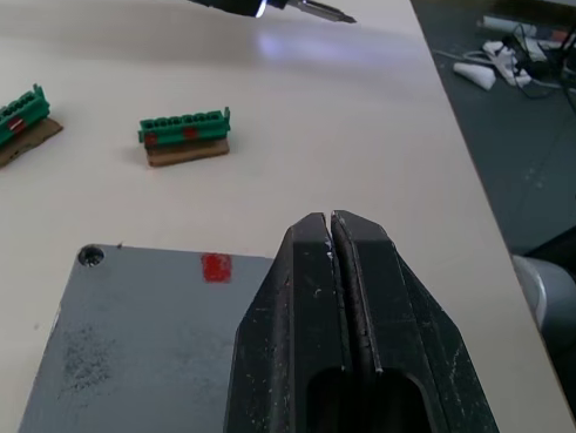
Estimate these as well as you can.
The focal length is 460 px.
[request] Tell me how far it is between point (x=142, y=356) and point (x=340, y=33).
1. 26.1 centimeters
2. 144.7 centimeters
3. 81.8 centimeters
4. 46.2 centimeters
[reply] 1
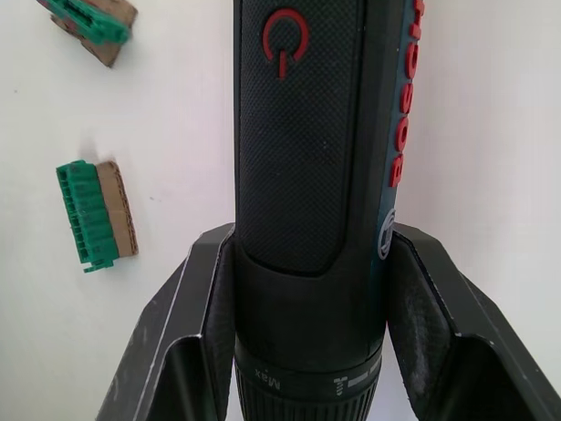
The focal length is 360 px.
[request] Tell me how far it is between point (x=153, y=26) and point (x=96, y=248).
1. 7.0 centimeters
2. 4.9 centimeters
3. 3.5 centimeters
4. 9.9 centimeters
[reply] 4
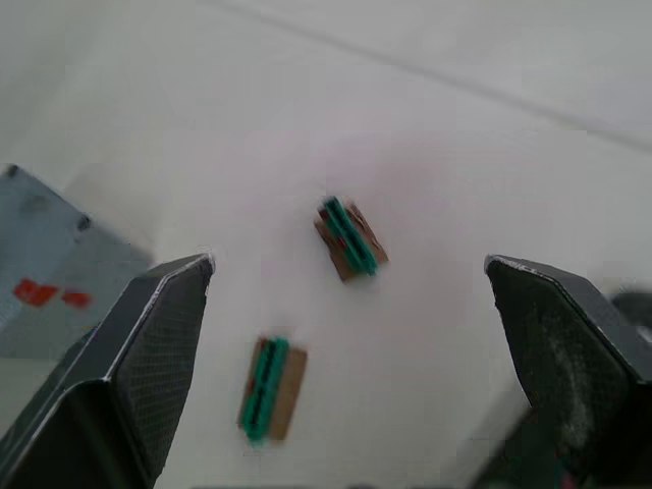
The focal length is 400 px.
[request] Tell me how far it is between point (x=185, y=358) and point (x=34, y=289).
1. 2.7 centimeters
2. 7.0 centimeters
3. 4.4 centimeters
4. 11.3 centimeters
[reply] 4
